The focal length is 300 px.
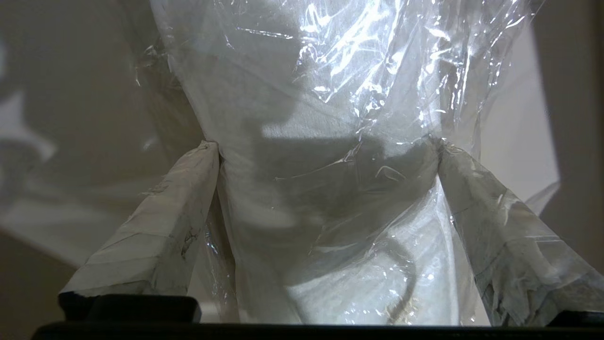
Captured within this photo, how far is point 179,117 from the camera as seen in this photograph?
0.20m
